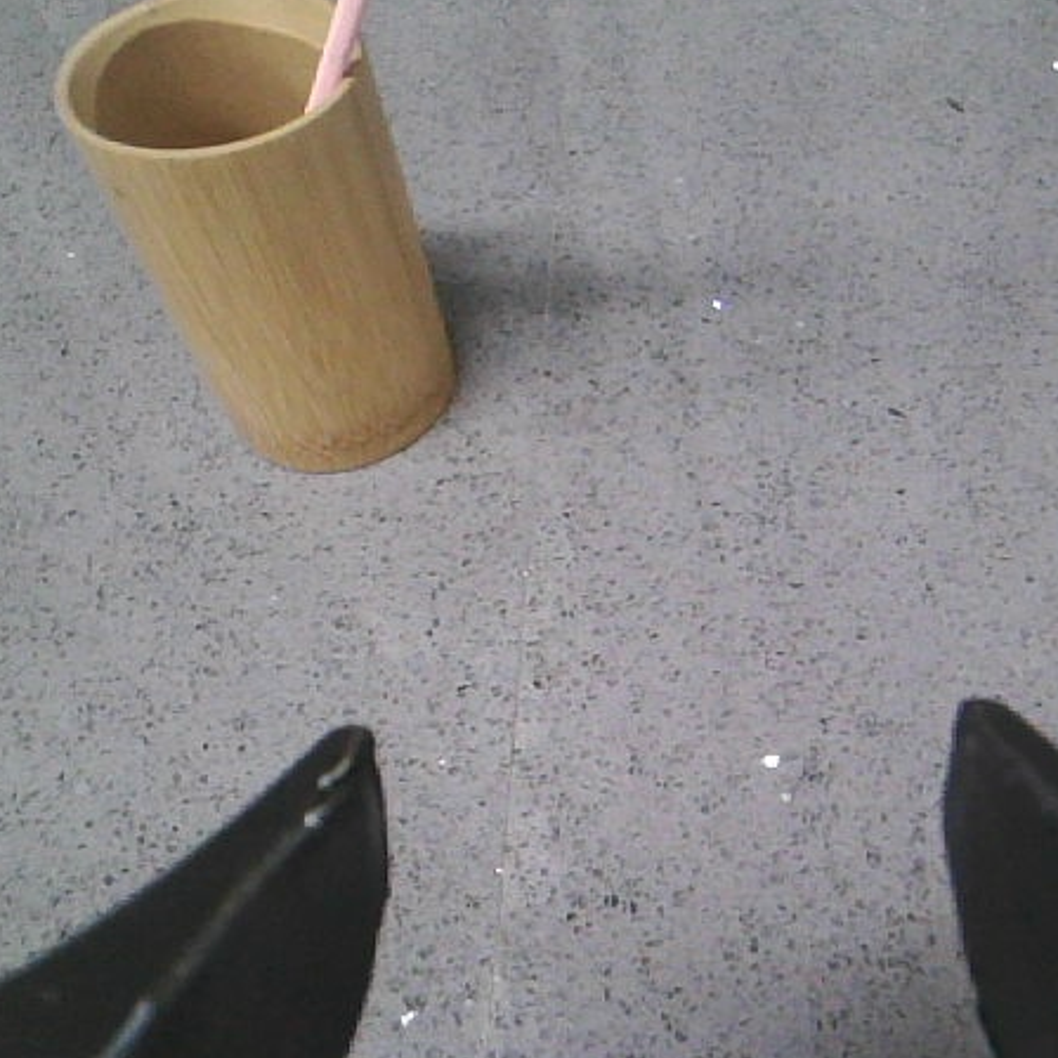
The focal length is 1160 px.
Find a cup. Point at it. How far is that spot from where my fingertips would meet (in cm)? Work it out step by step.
Where the fingertips would meet: pixel (685, 801), depth ≈ 11.7 cm
Cup: pixel (263, 209), depth ≈ 29.7 cm
Forward = object depth − fingertip depth = 29.7 − 11.7 = 18.0 cm
Right of the fingertips ≈ -10.3 cm
Down from the fingertips ≈ -10.1 cm
Total distance = √(forward² + right² + down²) = √(18.0² + (-10.3)² + (-10.1)²) = 23.1 cm
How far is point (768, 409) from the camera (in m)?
0.398
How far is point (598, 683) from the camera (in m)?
0.337
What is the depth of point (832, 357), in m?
0.411
